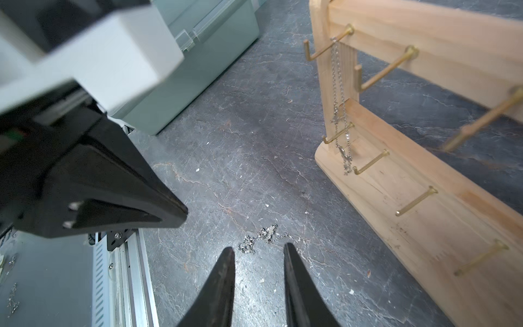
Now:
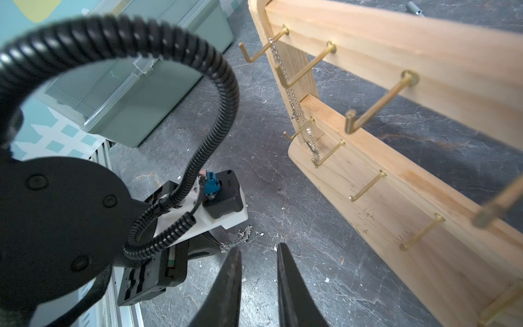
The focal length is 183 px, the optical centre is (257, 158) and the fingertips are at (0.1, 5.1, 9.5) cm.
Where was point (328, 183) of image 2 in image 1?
[358, 192]
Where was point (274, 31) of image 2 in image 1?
[333, 30]
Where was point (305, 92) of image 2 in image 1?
[347, 96]
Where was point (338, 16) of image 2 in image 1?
[428, 19]
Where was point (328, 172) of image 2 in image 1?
[358, 180]
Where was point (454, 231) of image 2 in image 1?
[516, 261]
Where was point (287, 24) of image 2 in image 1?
[354, 24]
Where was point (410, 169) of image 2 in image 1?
[470, 190]
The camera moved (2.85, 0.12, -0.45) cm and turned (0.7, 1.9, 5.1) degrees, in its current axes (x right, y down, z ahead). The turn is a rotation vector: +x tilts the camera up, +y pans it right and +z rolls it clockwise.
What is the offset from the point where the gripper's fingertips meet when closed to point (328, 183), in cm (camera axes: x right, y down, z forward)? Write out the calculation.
Match in image 1: (358, 192)
Lens distortion: small
With the camera's turn undone = (358, 192) rotated by (-0.7, -1.9, -5.1) degrees = (353, 185)
Shift in x = 353 - 328 = 25 px
Pixels from centre = 353 - 257 = 96 px
Depth = (focal length · move right - pixels from centre · move ahead) / shift = (183 · 2.85 - 96 · (-0.45)) / 25 = (521.55 - (-43.2)) / 25 = 564.75 / 25 = 22.6 cm
Right of the camera ≈ 8.8 cm
Down from the camera ≈ 2.9 cm
Offset = (right, down, depth) - fingertips = (8.8, 2.9, 22.6) - (0.1, 5.1, 9.5) = (8.7, -2.2, 13.1) cm
If I closed now, would that point be between the fingertips? no
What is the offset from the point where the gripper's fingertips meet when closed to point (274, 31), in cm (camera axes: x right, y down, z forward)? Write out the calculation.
Match in image 1: (333, 30)
Lens distortion: small
With the camera's turn undone = (333, 30) rotated by (-0.7, -1.9, -5.1) degrees = (314, 29)
Shift in x = 314 - 274 = 40 px
Pixels from centre = 314 - 257 = 57 px
Depth = (focal length · move right - pixels from centre · move ahead) / shift = (183 · 2.85 - 57 · (-0.45)) / 40 = (521.55 - (-25.65)) / 40 = 547.2 / 40 = 13.7 cm
Right of the camera ≈ 1.3 cm
Down from the camera ≈ -8.8 cm
Offset = (right, down, depth) - fingertips = (1.3, -8.8, 13.7) - (0.1, 5.1, 9.5) = (1.2, -13.9, 4.2) cm
If I closed now, would that point be between the fingertips? no
